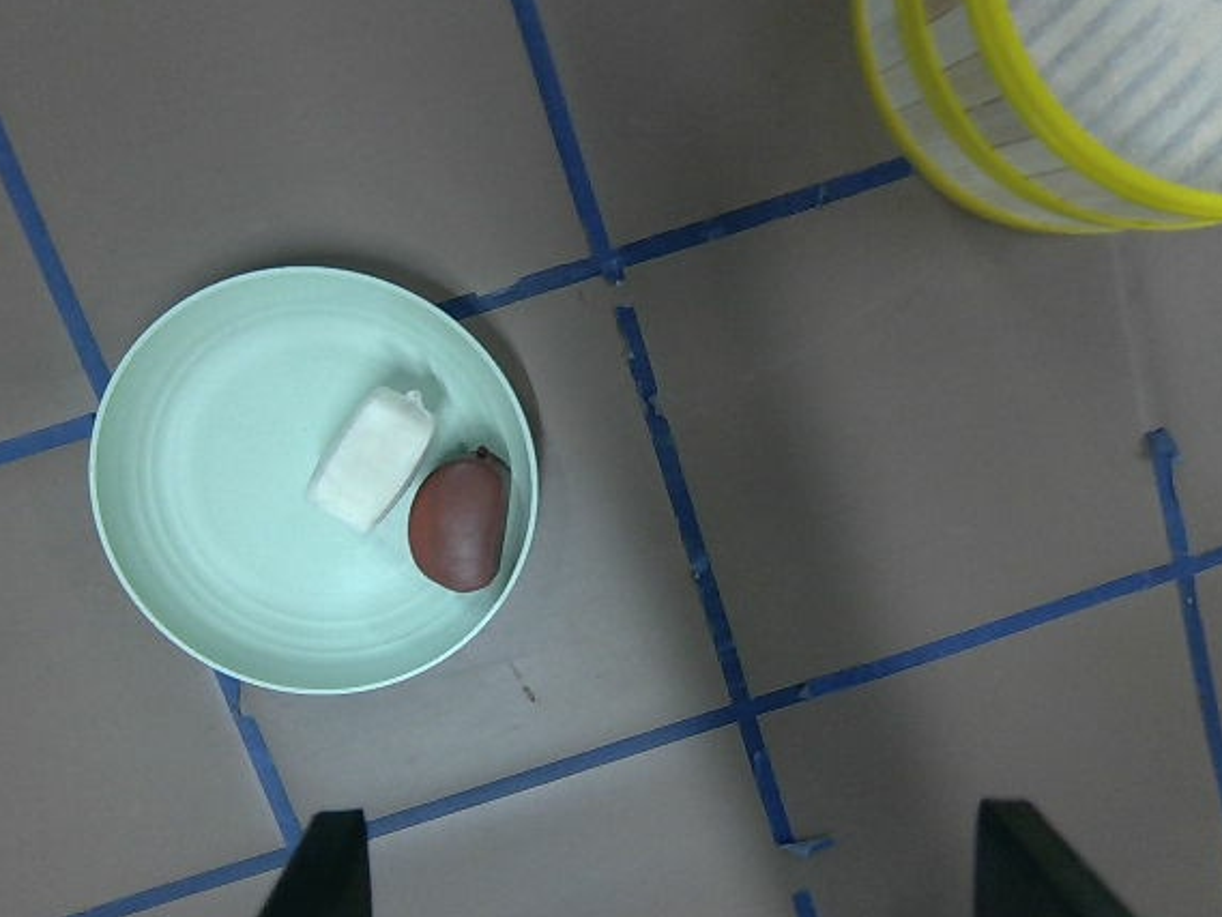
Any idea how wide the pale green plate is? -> 200 mm
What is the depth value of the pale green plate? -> 462 mm
